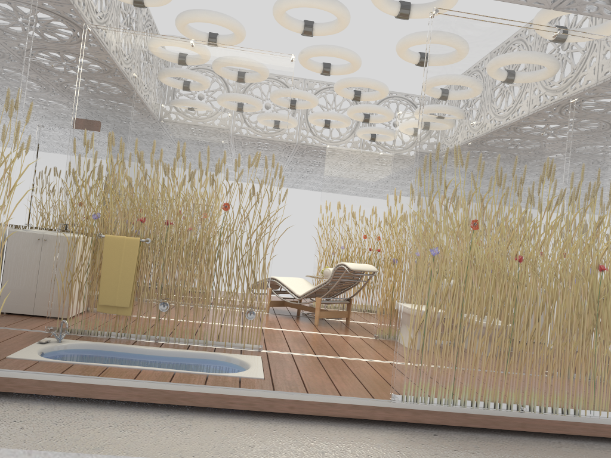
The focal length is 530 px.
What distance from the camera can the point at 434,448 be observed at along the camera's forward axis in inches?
124

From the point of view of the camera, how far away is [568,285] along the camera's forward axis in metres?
3.56

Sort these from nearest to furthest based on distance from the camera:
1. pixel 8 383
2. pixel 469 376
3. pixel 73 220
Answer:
1. pixel 8 383
2. pixel 469 376
3. pixel 73 220

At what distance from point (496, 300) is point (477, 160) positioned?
937mm

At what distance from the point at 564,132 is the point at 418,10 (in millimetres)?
1697

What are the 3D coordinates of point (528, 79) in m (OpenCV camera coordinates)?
(1.50, -1.01, 3.56)

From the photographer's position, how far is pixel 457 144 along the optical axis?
349cm

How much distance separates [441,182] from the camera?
137 inches

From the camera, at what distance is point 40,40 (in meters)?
5.57

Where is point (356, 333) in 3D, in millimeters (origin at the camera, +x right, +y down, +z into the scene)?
(597, 1225, 6188)

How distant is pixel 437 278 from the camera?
11.3 ft

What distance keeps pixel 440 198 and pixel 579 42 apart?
4.80 feet

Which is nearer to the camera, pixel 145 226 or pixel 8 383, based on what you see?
pixel 8 383

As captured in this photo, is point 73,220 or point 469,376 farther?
point 73,220

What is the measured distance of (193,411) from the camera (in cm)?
332

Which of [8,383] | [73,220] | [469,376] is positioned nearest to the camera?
[8,383]

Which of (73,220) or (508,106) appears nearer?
(508,106)

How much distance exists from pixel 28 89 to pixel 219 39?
6.82 ft

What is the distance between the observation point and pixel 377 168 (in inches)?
337

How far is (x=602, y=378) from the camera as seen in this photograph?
3.57 metres

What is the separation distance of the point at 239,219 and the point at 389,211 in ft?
6.86

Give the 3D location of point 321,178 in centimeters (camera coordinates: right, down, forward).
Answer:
(41, -134, 1387)

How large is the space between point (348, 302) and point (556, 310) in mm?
3553
